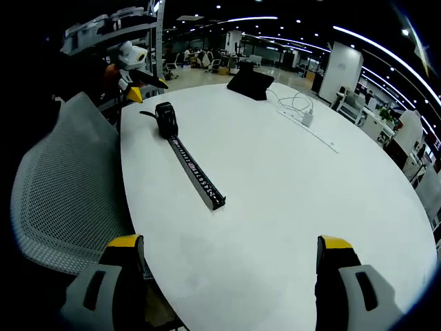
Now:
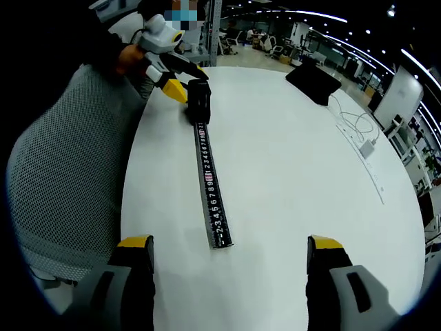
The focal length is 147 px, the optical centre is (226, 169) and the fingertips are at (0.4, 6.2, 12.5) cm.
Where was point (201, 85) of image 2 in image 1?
[166, 106]
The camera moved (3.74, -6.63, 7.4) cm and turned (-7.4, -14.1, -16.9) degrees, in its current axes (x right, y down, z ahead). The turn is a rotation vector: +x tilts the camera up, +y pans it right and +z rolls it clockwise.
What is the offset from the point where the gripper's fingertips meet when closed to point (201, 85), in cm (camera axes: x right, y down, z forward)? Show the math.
Same point in image 1: (166, 106)
Lens distortion: too large to triangulate
Depth by eye ≈ 24.6 cm
Right of the camera ≈ -4.7 cm
Down from the camera ≈ -16.2 cm
From the fingertips = (right, down, depth) - fingertips = (-4.7, -16.2, 24.6) - (0.4, 6.2, 12.5) = (-5.1, -22.4, 12.1) cm
Between the fingers? no
